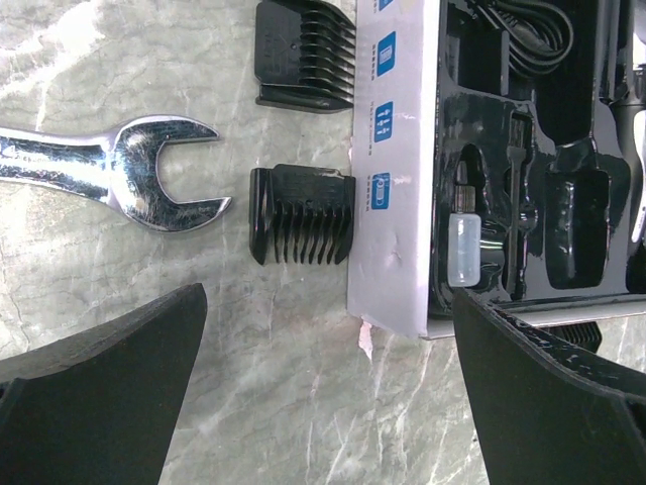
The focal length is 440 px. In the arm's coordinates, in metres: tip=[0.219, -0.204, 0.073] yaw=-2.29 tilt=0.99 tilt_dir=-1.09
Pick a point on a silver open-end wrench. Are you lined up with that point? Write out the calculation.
Silver open-end wrench: at (98, 166)
Going straight down, the gripper lands at: (268, 282)
Offset right in the image ≈ -0.070 m
Offset up in the image ≈ 0.046 m
Image right, in the arm's axes = (cos(yaw), sin(yaw)) = (cos(-2.29), sin(-2.29)) = (-0.659, -0.752)
Image up, in the arm's axes = (-sin(yaw), cos(yaw)) = (0.752, -0.659)
Move = offset right × image right + offset up × image up = -0.070 × (-0.659, -0.752) + 0.046 × (0.752, -0.659) = (0.081, 0.022) m
Goal = tip + move = (0.219, -0.204) + (0.081, 0.022) = (0.300, -0.182) m
Length of the move = √(0.081² + 0.022²) = 0.084 m
Lined up (within 0.02 m)? 0.084 ≥ 0.02, so no
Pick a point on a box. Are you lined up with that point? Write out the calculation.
Box: at (401, 131)
Going straight down, the gripper lands at: (268, 282)
Offset right in the image ≈ 0.036 m
Offset up in the image ≈ 0.064 m
Image right, in the arm's axes = (cos(yaw), sin(yaw)) = (cos(-2.29), sin(-2.29)) = (-0.659, -0.752)
Image up, in the arm's axes = (-sin(yaw), cos(yaw)) = (0.752, -0.659)
Move = offset right × image right + offset up × image up = 0.036 × (-0.659, -0.752) + 0.064 × (0.752, -0.659) = (0.024, -0.069) m
Goal = tip + move = (0.219, -0.204) + (0.024, -0.069) = (0.243, -0.273) m
Length of the move = √(0.024² + (-0.069)²) = 0.073 m
Lined up (within 0.02 m)? 0.073 ≥ 0.02, so no
